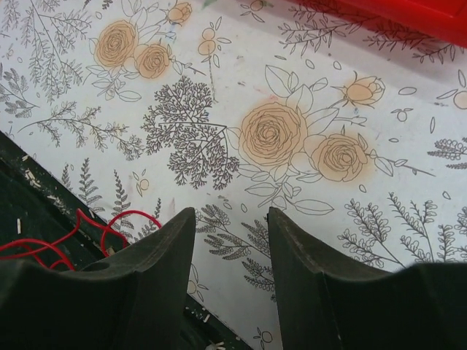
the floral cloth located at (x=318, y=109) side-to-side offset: 4.9 cm right.
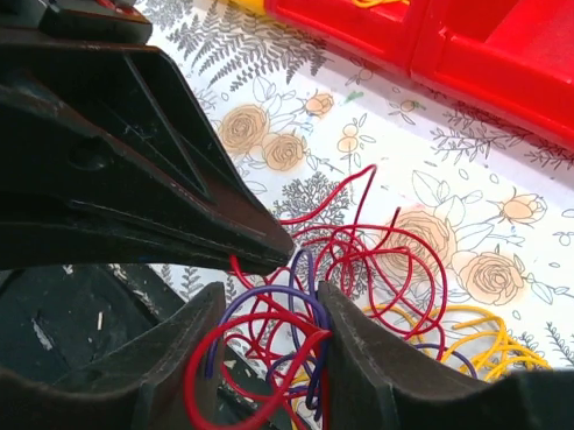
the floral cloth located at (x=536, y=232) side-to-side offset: 12.9 cm right.
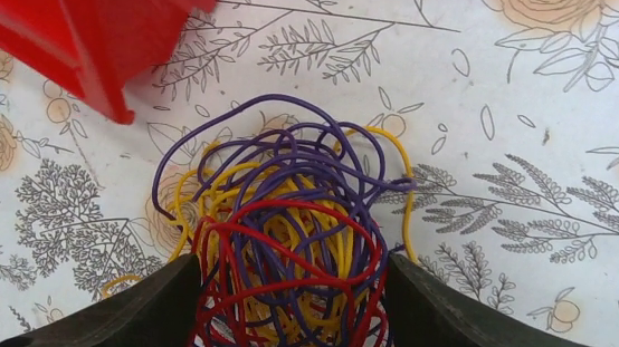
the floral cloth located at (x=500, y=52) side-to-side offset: 7.6 cm right.
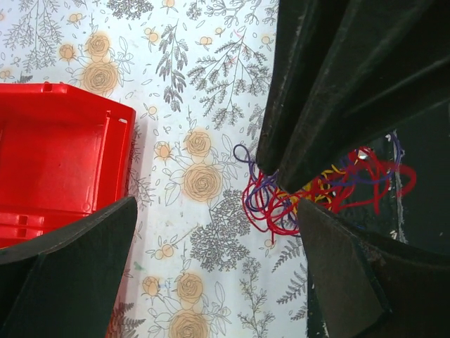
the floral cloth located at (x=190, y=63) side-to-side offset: 3.3 cm left.
